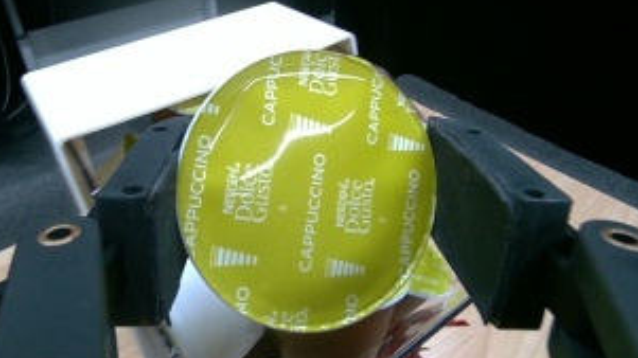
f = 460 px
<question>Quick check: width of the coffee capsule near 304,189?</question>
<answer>about 1.8 in</answer>
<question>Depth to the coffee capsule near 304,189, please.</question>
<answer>about 2.9 in</answer>
